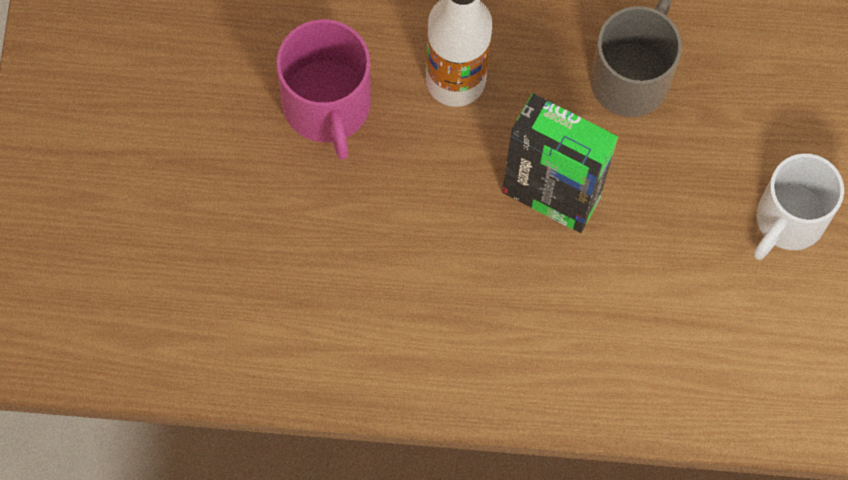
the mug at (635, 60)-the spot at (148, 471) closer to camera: the mug at (635, 60)
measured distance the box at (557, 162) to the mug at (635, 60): 0.24 m
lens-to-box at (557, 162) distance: 2.02 m
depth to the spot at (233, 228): 2.16 m
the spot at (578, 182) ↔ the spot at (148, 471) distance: 0.94 m
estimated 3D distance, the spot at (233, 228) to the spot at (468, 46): 0.30 m
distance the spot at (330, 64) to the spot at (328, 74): 0.01 m
